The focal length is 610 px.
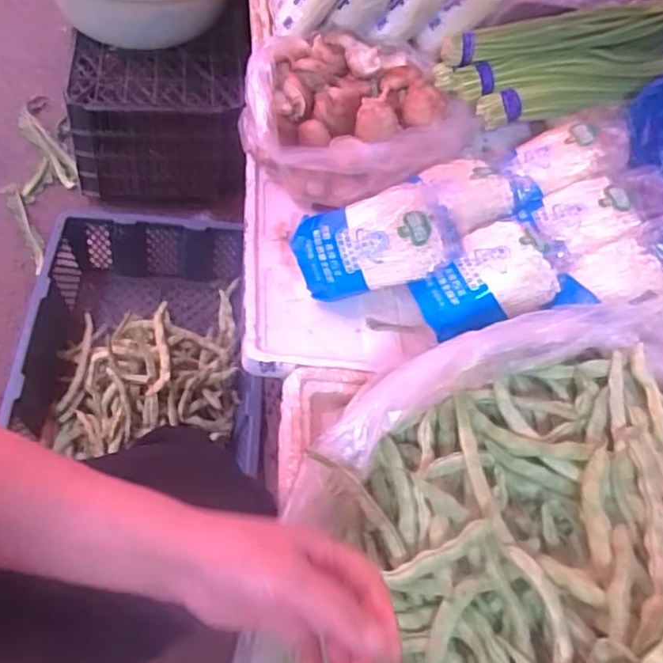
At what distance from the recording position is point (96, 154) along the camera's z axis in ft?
3.493

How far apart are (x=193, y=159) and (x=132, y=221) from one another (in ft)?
0.623

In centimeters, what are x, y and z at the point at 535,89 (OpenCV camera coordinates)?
(26.6, -32.4, 82.2)

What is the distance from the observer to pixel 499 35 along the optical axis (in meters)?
0.804

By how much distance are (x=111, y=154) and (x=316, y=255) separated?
60.5 centimetres

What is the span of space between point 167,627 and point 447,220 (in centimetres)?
47.9

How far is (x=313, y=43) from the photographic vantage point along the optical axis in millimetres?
884

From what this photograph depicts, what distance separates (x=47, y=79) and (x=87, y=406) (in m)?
0.843

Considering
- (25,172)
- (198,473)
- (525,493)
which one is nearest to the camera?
(198,473)

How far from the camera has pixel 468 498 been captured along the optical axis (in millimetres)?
588

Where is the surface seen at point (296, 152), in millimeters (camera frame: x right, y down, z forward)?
(-46, -233, 767)

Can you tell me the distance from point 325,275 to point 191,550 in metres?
0.368

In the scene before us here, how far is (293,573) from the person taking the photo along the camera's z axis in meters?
0.375

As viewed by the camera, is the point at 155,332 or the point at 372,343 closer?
the point at 372,343

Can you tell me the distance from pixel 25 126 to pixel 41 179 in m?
0.163

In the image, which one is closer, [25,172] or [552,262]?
[552,262]

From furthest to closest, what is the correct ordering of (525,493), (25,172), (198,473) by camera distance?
(25,172) > (525,493) > (198,473)

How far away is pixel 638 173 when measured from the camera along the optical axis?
0.752m

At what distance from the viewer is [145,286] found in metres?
1.109

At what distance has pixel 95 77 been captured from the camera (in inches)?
39.69

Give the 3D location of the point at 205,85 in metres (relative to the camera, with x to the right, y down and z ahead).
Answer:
(-0.230, -0.452, 1.047)

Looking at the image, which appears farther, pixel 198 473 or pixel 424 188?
pixel 424 188

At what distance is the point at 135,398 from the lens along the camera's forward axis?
88.9 centimetres
